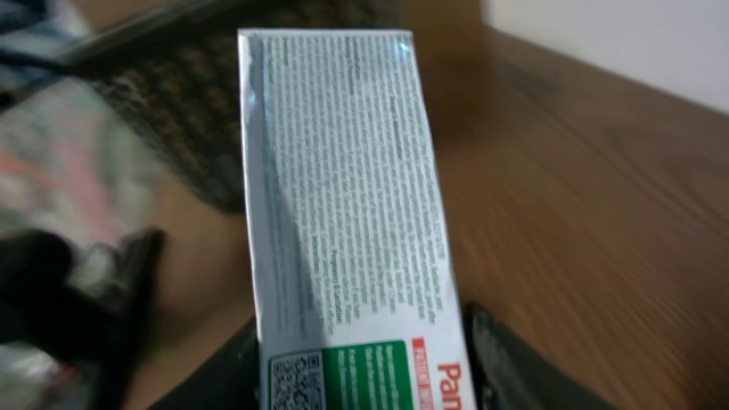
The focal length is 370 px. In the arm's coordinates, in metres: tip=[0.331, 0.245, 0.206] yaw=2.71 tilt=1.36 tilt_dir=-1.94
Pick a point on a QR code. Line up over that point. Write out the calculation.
QR code: at (297, 383)
Spot straight below the gripper: (360, 339)
Error right in the picture ≈ -0.009 m
Error up in the picture ≈ -0.015 m
Picture right, in the arm's axes = (cos(yaw), sin(yaw)) = (cos(2.71), sin(2.71)) = (-0.908, 0.418)
Picture up, in the arm's axes = (-sin(yaw), cos(yaw)) = (-0.418, -0.908)
Move = error right × picture right + error up × picture up = -0.009 × (-0.908, 0.418) + (-0.015) × (-0.418, -0.908) = (0.014, 0.010) m
New position = tip + move = (0.331, 0.245) + (0.014, 0.010) = (0.345, 0.255) m
Distance to move = √(0.014² + 0.010²) = 0.017 m
Lined up before moving (within 0.02 m)? 0.017 < 0.02, so yes
